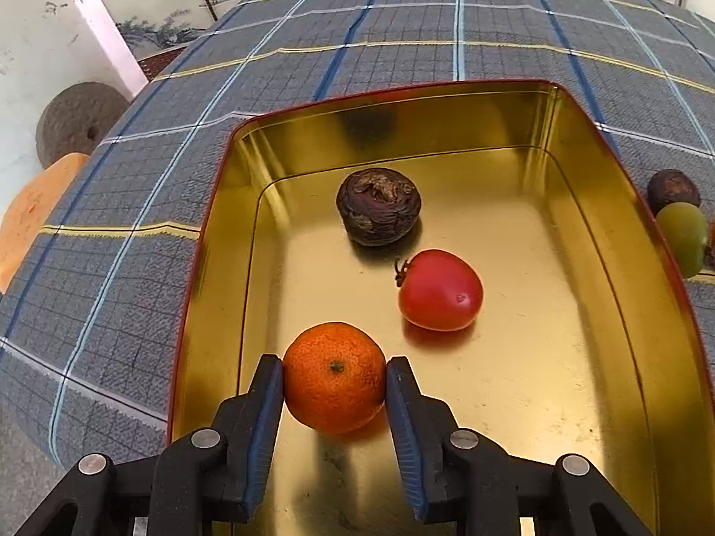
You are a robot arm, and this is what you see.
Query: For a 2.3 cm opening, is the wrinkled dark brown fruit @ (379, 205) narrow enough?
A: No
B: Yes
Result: A
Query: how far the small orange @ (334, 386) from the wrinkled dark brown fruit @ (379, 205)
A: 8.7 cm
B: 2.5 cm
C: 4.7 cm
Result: A
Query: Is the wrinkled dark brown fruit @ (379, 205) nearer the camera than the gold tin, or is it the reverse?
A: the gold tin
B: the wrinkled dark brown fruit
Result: A
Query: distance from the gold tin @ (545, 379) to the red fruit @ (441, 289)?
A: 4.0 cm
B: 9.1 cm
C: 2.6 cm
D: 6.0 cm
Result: D
